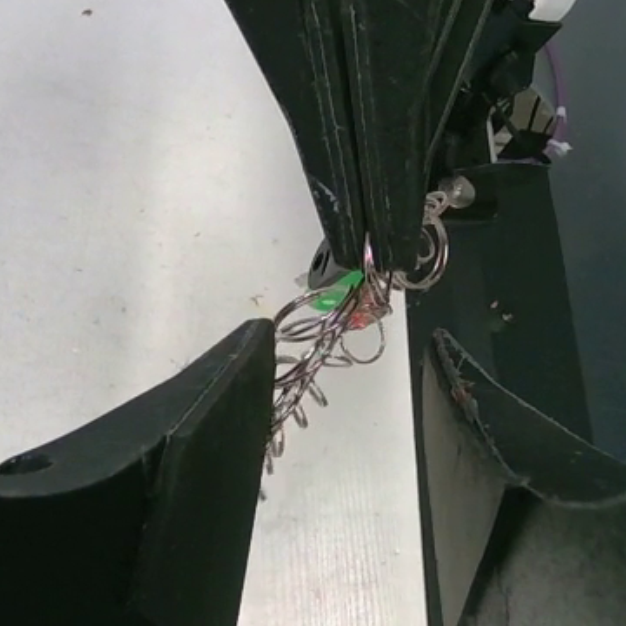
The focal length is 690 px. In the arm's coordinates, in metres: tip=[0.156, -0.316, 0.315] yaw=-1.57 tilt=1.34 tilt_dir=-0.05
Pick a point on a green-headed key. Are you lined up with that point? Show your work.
Green-headed key: pixel (329, 298)
Spot straight below the gripper: (245, 498)
Gap right in the image ≈ -0.002 m
Gap up in the image ≈ 0.015 m
Image right, in the arm's axes = (cos(yaw), sin(yaw)) = (cos(-1.57), sin(-1.57)) = (0.001, -1.000)
Image up, in the arm's axes = (-sin(yaw), cos(yaw)) = (1.000, 0.001)
Move = gap right × image right + gap up × image up = -0.002 × (0.001, -1.000) + 0.015 × (1.000, 0.001) = (0.015, 0.002) m
Goal = tip + move = (0.156, -0.316) + (0.015, 0.002) = (0.171, -0.314) m
Length of the move = √(0.015² + 0.002²) = 0.015 m
Lined up (within 0.02 m)? 0.015 < 0.02, so yes
